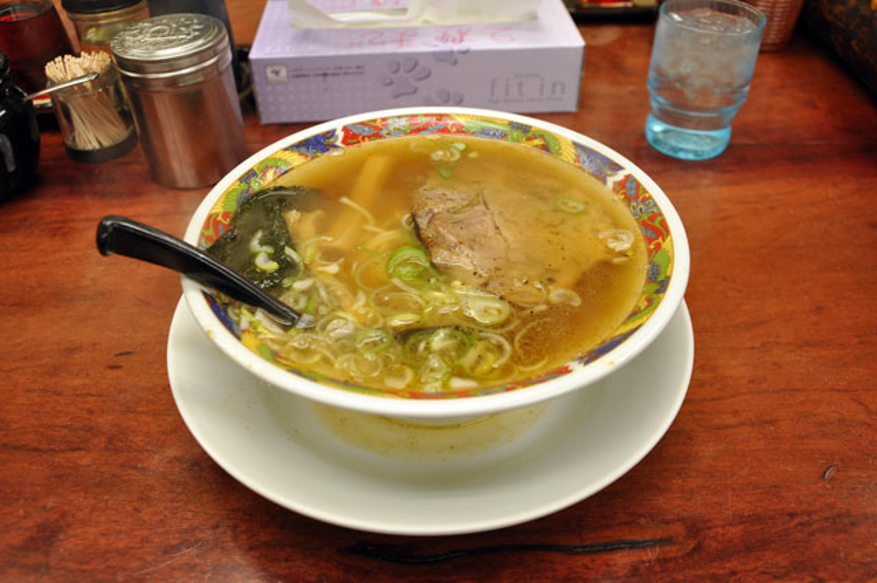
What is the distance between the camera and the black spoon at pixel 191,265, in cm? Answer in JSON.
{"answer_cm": 36.3}
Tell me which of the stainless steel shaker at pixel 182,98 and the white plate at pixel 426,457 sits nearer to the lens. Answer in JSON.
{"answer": "white plate"}
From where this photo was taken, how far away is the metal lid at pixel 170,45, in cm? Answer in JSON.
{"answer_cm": 51.6}
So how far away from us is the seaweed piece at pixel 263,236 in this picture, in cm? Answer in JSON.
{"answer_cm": 42.2}
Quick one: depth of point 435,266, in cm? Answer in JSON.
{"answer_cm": 42.3}
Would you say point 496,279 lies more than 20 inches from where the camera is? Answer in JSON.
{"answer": false}
